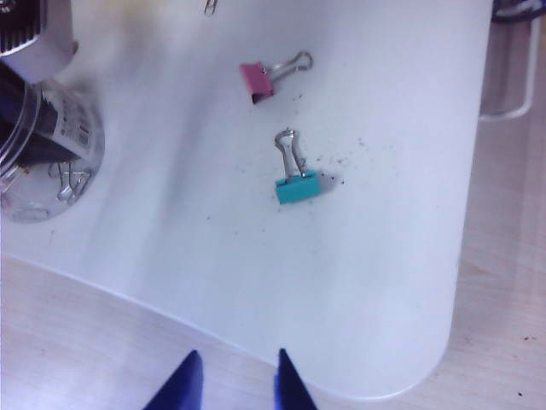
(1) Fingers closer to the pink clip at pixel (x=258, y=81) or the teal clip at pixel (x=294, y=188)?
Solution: teal clip
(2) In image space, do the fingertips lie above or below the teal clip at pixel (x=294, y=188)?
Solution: below
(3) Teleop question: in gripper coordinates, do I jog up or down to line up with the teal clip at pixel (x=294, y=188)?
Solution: down
